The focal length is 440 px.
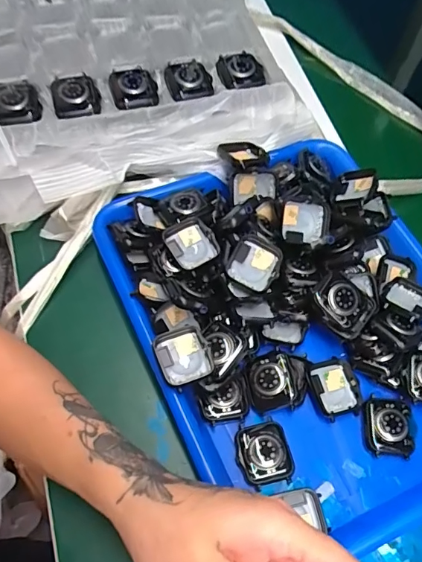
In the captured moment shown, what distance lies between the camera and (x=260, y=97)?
428mm

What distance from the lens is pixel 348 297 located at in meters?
0.340

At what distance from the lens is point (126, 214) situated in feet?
1.320

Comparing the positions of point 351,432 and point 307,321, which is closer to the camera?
point 351,432

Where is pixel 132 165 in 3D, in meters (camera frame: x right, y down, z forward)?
(-0.069, -0.097, 0.426)

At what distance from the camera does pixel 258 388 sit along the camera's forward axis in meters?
0.325

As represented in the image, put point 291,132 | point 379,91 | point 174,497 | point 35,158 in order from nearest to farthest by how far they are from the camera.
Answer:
point 174,497, point 35,158, point 291,132, point 379,91

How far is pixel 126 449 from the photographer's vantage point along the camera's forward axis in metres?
0.240

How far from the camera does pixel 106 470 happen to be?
0.224m

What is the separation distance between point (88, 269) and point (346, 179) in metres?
0.247

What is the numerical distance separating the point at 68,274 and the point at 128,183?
11.0 cm

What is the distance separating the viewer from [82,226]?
0.398 metres

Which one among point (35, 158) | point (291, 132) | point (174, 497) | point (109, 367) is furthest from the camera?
point (291, 132)

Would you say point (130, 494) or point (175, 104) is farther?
point (175, 104)

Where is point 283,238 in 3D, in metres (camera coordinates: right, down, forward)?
(0.061, -0.030, 0.374)

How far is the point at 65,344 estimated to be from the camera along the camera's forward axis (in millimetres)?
366

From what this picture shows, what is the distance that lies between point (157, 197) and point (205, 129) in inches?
2.91

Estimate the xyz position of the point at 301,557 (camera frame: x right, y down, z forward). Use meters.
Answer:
(0.042, 0.126, 0.181)

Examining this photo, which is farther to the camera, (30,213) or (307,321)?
(30,213)

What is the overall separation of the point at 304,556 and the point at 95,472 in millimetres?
117

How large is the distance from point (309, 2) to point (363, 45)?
17.0cm

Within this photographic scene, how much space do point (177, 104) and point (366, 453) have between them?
0.325m

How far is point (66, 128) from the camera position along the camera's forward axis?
15.43 inches
